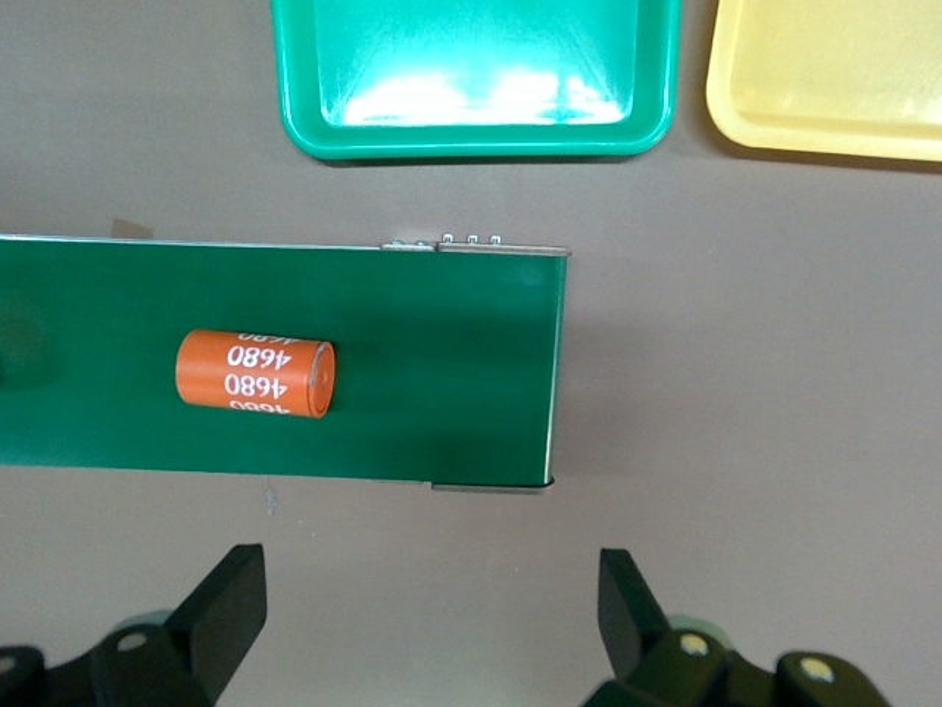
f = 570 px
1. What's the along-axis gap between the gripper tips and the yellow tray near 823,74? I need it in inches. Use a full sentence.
The gripper's remaining advance to be level with the yellow tray near 823,74 is 9.2 inches.
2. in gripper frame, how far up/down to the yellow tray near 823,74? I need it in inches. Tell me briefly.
The gripper should go 8.6 inches up.
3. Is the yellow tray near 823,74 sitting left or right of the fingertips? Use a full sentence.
To grasp the yellow tray near 823,74, the jaws have to slide right.
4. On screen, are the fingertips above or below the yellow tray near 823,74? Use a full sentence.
The fingertips appear below the yellow tray near 823,74 in the shot.
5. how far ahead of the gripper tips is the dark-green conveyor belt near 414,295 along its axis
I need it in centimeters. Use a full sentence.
In the gripper's forward direction, the gap from the tips to the dark-green conveyor belt near 414,295 measures 19.2 centimeters.
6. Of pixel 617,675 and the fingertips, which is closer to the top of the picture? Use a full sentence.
The fingertips are nearer the top of the picture than pixel 617,675.
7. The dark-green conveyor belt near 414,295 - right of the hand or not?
No.
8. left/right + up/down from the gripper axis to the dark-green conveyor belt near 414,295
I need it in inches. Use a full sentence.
It's 0.9 inches to the left and 2.9 inches up in the gripper's frame.
